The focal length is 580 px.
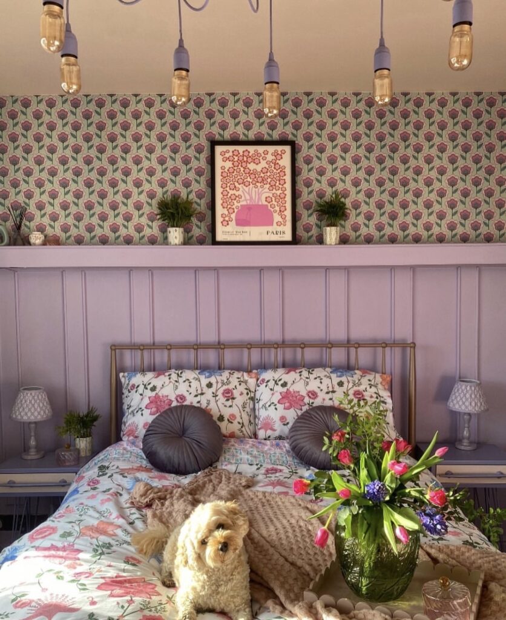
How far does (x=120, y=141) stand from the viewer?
3.32 m

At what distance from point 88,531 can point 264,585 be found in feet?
2.28

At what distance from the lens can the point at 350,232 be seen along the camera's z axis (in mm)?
3367

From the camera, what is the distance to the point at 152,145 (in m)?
3.33

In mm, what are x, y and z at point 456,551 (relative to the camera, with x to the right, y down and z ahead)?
(623, 737, 1760)

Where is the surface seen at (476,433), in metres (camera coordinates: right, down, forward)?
(1.31, 0.73, 3.39)

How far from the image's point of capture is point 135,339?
3.38m

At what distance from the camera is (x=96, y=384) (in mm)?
3379

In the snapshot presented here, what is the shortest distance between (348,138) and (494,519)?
2422mm

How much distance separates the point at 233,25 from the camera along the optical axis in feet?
7.83

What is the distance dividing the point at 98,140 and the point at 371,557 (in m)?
2.75

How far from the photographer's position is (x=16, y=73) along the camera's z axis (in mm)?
2945

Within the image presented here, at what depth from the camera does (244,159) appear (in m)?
3.31

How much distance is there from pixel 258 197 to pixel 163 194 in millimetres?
553

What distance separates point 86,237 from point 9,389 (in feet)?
3.27

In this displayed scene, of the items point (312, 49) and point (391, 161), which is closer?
point (312, 49)

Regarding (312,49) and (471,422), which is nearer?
(312,49)

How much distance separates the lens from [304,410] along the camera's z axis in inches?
120

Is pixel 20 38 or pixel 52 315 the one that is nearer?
pixel 20 38

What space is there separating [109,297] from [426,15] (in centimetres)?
216

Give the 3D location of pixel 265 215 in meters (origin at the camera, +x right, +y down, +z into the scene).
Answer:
(0.07, -0.54, 3.31)
